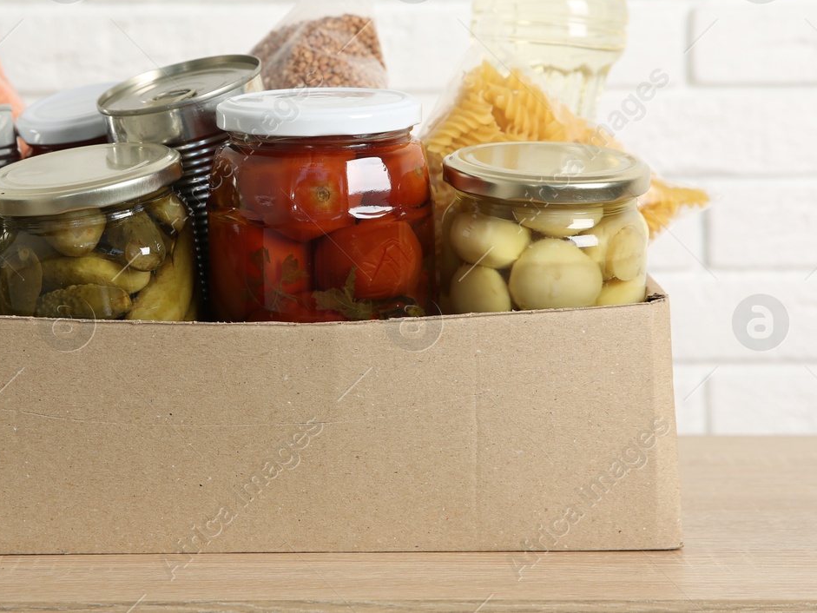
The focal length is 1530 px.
Question: Give the 3D distance separating the brown cardboard box @ 244,436 and the clear plastic bottle @ 556,3. (in cm) A rough figure will do. Number only.
Answer: 31

Question: Give the 3D distance separating the surface at 701,156 and the jar with white plastic lid @ 320,207. (in cm) A rough figure will do. Number only.
Answer: 40

Question: Give the 3D distance separating the surface at 40,293 and the surface at 359,154. (in cm) A rough figure will do. Number only.
Answer: 14

Question: Depth-wise, which is further back, the clear plastic bottle @ 556,3 or the jar with white plastic lid @ 320,207?
Answer: clear plastic bottle

